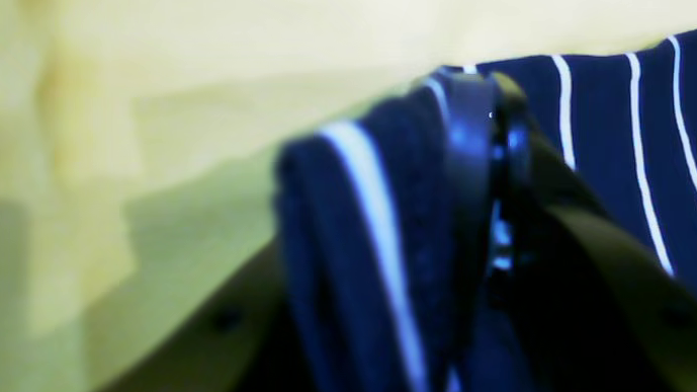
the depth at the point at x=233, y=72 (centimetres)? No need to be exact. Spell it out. fourteen centimetres
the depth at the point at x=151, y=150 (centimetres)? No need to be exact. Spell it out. fourteen centimetres
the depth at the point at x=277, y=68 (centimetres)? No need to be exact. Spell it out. fifteen centimetres
